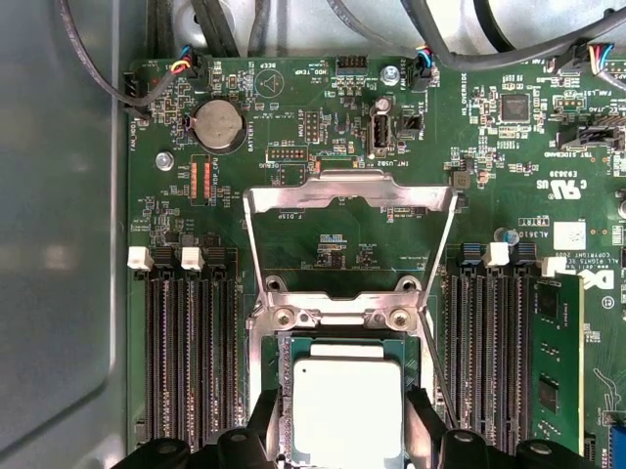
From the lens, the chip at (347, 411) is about 150 millimeters away.
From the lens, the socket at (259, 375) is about 161 millimeters away.
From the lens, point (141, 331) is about 162 millimeters away.
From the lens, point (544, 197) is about 159 millimeters away.
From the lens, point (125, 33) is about 162 millimeters away.
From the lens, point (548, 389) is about 142 millimeters away.
